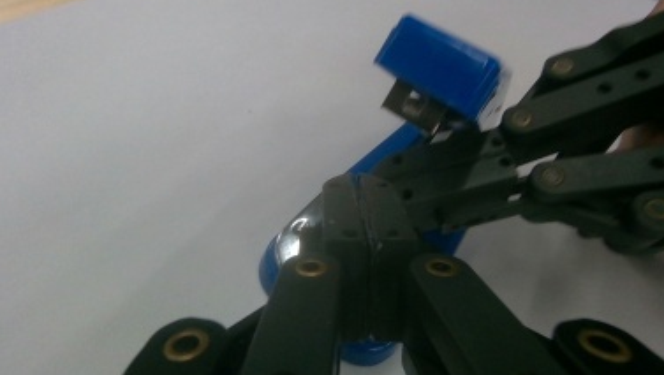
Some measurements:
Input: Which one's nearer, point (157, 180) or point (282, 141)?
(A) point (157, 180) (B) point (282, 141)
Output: A
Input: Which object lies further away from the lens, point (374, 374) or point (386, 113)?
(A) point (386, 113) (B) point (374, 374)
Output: A
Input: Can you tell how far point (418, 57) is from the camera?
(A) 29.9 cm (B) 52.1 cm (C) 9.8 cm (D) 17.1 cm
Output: C
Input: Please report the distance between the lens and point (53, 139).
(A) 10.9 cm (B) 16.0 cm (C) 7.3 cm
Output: B
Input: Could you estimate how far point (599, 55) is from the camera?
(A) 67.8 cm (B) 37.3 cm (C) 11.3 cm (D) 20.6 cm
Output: C
